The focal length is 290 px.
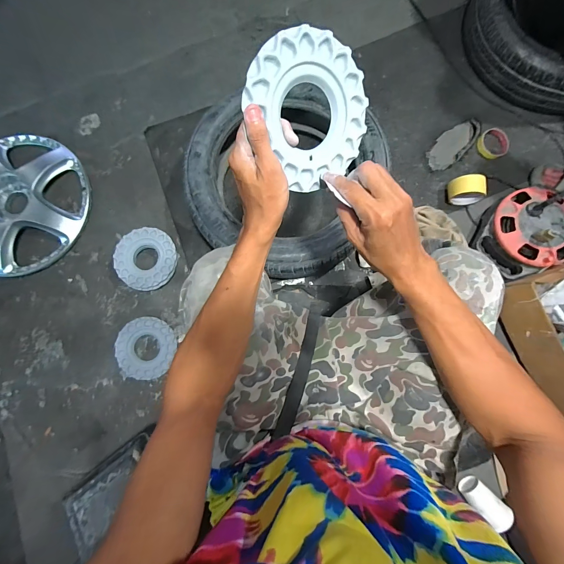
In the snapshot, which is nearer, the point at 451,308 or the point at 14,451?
the point at 451,308

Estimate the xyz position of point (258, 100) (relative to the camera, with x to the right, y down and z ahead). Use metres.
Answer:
(-0.025, -0.192, 0.302)

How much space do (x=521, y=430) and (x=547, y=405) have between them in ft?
0.119

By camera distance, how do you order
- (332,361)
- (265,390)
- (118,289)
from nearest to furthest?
(265,390) < (332,361) < (118,289)

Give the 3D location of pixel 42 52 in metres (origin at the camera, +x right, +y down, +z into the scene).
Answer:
(-0.822, -0.783, 0.923)

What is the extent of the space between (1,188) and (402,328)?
3.726ft

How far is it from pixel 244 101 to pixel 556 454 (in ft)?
1.489

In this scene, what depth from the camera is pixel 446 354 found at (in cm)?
35.1

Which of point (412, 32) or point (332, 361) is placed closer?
point (332, 361)

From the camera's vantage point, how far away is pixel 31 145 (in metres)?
0.843

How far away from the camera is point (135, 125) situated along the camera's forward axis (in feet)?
2.865

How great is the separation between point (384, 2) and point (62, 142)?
1.113 metres

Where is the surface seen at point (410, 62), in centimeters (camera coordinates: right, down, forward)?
(39.8, -68.7, 91.8)

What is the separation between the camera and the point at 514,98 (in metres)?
0.871

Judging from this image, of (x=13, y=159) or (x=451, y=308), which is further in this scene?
(x=13, y=159)

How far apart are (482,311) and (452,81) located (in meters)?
0.886

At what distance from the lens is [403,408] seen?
426 millimetres

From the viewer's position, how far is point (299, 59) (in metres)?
0.309

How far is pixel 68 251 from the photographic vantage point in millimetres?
821

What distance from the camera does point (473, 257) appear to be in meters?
0.400

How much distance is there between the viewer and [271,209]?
0.325 metres

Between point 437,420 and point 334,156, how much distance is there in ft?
1.225

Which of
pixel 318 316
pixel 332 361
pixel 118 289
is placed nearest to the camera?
pixel 332 361
